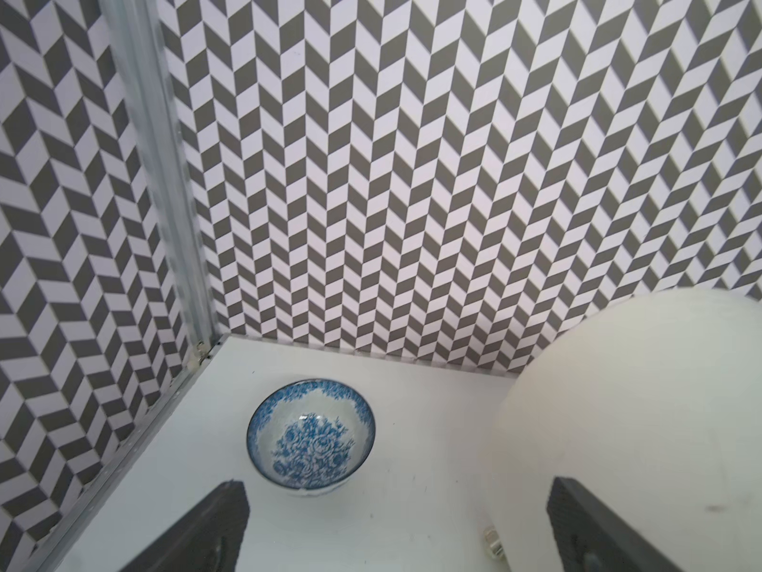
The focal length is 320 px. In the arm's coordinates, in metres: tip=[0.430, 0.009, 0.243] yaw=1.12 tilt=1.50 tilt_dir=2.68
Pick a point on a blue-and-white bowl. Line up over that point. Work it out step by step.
Blue-and-white bowl: at (312, 423)
Going straight down, the gripper lands: below the image
Offset right in the image ≈ -0.042 m
Offset up in the image ≈ 0.188 m
Image right, in the arm's axes = (cos(yaw), sin(yaw)) = (cos(1.12), sin(1.12)) = (0.436, 0.900)
Image up, in the arm's axes = (-sin(yaw), cos(yaw)) = (-0.900, 0.436)
Move = offset right × image right + offset up × image up = -0.042 × (0.436, 0.900) + 0.188 × (-0.900, 0.436) = (-0.188, 0.044) m
New position = tip + move = (0.430, 0.009) + (-0.188, 0.044) = (0.242, 0.053) m
Length of the move = √((-0.188)² + 0.044²) = 0.193 m
Lined up already (within 0.02 m)? 0.193 ≥ 0.02, so no
